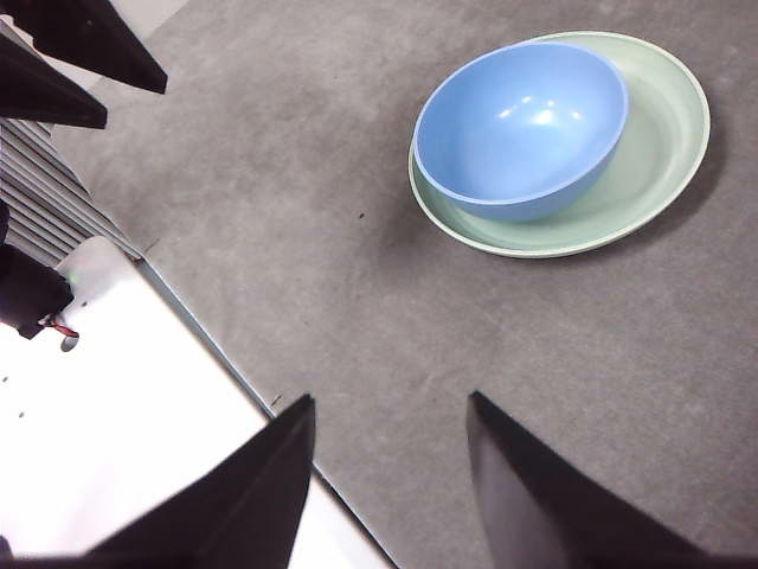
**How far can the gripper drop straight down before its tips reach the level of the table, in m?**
The drop is 0.202 metres.

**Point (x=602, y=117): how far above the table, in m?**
It's 0.035 metres up.

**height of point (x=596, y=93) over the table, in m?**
It's 0.040 metres up.

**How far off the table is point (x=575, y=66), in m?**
It's 0.048 metres up.

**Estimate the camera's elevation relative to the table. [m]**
The camera is at 0.317 metres.

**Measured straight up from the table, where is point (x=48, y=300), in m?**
It's 0.020 metres up.

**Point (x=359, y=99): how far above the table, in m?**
It's 0.000 metres up.

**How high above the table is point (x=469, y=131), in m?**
It's 0.019 metres up.

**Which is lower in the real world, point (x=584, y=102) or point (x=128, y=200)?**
It's point (x=128, y=200).

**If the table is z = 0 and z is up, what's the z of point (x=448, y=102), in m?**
Its height is 0.046 metres.

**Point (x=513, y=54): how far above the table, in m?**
Its height is 0.054 metres.

